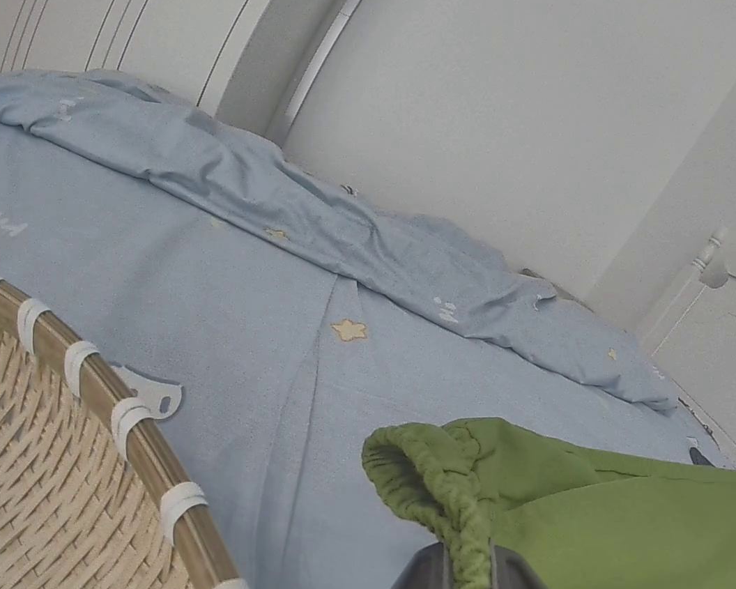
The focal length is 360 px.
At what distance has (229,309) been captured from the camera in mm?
286

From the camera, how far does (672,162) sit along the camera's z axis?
4.293 feet

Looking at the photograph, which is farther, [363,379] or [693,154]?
[693,154]

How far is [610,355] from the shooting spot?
557 millimetres

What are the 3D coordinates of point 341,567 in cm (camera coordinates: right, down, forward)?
(-1.9, 12.0, 13.6)

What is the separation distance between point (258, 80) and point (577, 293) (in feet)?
5.233

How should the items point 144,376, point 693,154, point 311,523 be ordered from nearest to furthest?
point 311,523 → point 144,376 → point 693,154

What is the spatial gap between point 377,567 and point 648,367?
2.528 feet

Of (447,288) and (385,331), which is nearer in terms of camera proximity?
(385,331)

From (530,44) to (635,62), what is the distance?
0.495 m

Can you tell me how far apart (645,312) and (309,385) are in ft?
4.805

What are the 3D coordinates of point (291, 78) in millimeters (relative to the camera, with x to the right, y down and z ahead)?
(-311, -796, 1300)

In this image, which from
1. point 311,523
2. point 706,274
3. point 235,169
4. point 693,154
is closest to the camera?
point 311,523

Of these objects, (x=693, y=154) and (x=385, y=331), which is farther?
(x=693, y=154)

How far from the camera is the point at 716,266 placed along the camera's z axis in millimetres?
867

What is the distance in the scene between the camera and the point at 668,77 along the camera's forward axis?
116.9 cm

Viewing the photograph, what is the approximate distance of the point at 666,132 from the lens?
4.154 feet

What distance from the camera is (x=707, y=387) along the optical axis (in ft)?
2.418

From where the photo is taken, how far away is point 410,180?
4.771 ft

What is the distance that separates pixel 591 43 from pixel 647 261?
97.5 centimetres

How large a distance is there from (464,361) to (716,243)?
124.3cm

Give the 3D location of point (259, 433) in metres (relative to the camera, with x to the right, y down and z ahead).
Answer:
(-0.062, 0.073, 0.193)

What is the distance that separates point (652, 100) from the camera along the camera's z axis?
1.223 m
